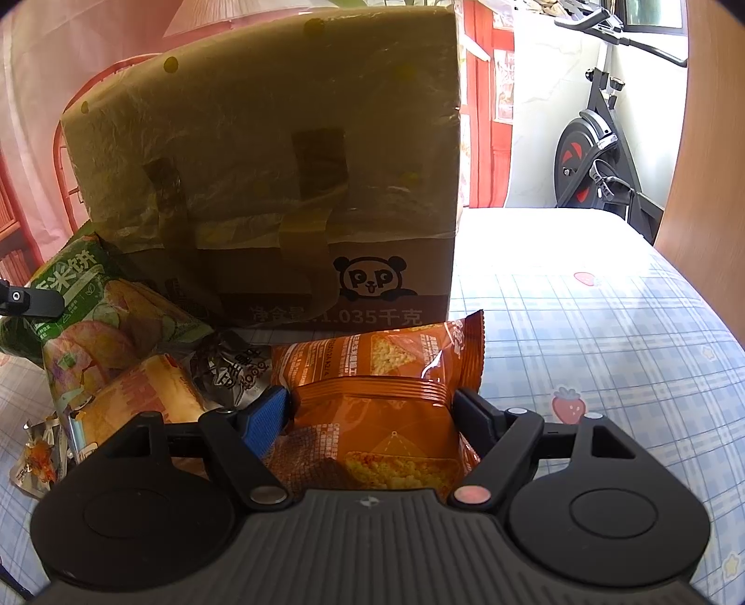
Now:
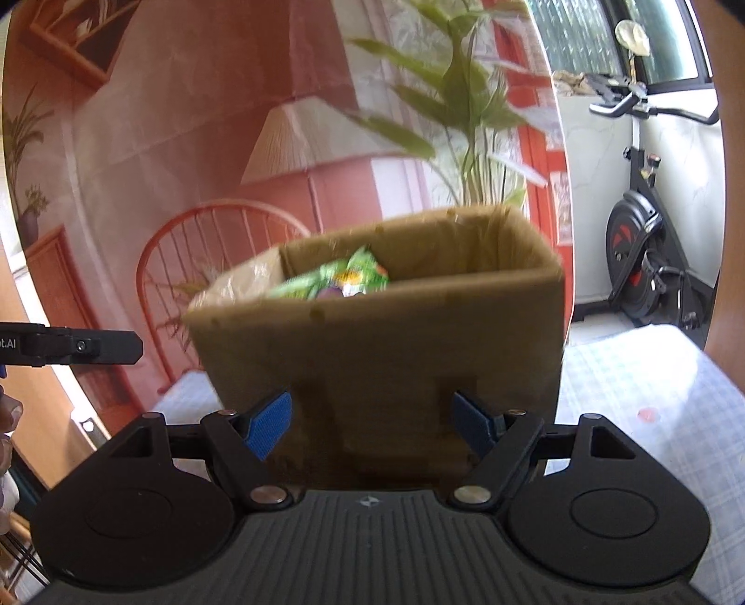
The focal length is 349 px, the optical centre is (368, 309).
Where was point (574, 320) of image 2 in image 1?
hidden
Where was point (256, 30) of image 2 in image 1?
out of view
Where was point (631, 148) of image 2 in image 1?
[595, 69]
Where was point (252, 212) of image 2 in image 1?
hidden
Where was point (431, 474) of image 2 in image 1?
[301, 290]
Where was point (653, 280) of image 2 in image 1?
[600, 188]
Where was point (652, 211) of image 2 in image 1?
[608, 130]
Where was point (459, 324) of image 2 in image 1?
[320, 57]
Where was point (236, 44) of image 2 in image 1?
out of view
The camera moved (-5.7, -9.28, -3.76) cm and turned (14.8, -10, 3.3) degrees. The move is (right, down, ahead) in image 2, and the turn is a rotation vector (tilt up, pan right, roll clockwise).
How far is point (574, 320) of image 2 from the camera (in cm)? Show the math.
Match in image 1: hidden, so can't triangulate
Depth: about 136.3 cm
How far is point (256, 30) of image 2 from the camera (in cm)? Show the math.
Match in image 1: out of view, so can't triangulate
Depth: about 43.1 cm
